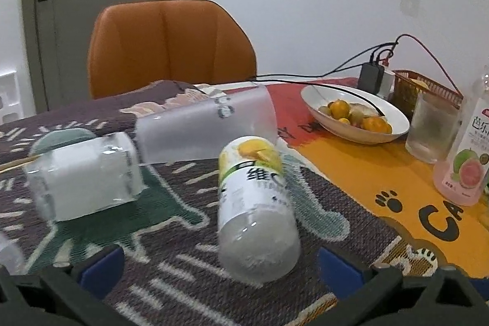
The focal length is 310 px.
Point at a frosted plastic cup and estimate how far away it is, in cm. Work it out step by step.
Position in the image: (191, 132)
Edge pixels: (199, 102), (213, 158)
Span in pixels = sqrt((213 - 199)^2 + (158 - 102)^2) = 58 px
Real span ≈ 6.6 cm
Depth = focal length * real span / span in pixels = 310 * 6.6 / 58 = 35.3 cm
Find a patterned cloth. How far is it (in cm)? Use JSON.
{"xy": [175, 284], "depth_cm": 22.2}
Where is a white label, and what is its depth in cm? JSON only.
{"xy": [479, 145], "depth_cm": 29.0}
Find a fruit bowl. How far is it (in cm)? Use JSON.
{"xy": [315, 95], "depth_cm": 51.5}
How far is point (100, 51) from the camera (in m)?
0.611
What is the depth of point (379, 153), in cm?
42.9
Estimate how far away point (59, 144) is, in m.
0.358
